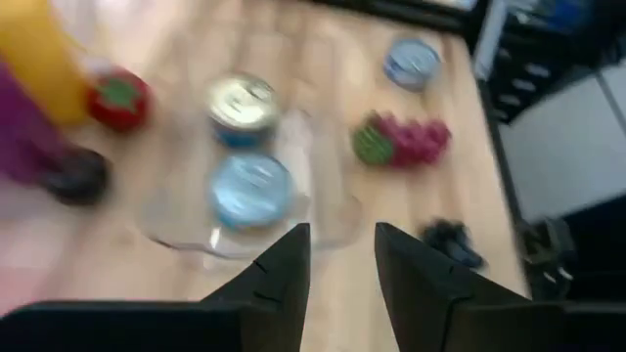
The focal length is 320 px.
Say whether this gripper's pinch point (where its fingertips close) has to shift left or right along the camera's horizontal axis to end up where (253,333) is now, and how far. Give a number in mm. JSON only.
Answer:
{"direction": "left", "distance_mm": 18}

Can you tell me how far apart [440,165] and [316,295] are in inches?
9.75

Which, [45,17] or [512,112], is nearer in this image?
[45,17]

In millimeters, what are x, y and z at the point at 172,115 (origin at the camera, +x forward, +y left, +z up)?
(400, 181, 80)

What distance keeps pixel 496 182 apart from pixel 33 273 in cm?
53.8

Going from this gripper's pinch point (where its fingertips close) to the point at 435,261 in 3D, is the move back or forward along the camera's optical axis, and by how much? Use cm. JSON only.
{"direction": "back", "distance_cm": 3.3}

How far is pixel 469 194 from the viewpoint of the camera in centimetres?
41.8

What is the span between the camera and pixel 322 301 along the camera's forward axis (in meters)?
0.318

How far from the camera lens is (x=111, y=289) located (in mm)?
291

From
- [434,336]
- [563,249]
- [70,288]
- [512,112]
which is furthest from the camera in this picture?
[512,112]

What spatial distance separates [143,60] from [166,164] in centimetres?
18.1

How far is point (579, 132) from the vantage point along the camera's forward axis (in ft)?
6.086

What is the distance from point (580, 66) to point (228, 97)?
0.690m

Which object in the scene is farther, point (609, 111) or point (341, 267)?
point (609, 111)

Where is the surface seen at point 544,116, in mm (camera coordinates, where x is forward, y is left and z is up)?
(1874, -1367, 372)

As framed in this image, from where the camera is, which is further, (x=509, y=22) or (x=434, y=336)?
(x=509, y=22)

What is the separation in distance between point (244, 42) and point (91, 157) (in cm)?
29.1

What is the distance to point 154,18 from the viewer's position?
0.487m

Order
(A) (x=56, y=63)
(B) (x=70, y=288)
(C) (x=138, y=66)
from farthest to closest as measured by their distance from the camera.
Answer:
(C) (x=138, y=66) → (A) (x=56, y=63) → (B) (x=70, y=288)

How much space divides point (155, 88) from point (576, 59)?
0.757 m

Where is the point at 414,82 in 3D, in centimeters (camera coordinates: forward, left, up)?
(49.6, -15.5, 15.2)

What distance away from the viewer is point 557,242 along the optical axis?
1.114 feet

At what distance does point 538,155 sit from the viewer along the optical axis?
5.558 ft

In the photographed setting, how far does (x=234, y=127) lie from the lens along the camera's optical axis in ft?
1.158

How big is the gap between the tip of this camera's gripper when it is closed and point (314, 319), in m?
0.232

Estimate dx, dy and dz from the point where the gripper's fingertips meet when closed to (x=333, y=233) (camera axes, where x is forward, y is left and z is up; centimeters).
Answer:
(24.9, -1.0, -4.2)

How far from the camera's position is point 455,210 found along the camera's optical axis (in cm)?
40.2
